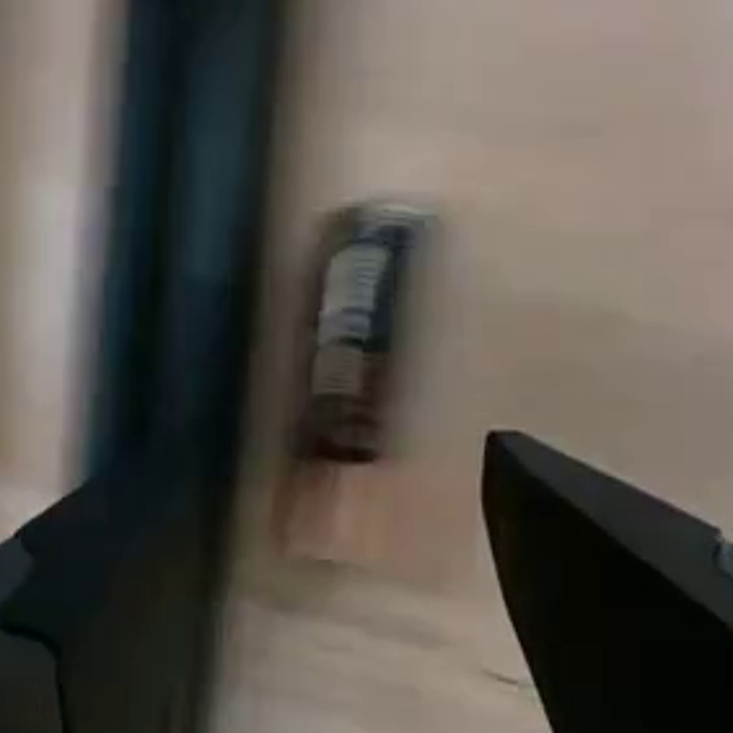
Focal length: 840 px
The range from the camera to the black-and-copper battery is 12 centimeters.
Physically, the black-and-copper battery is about 4 centimeters in length.
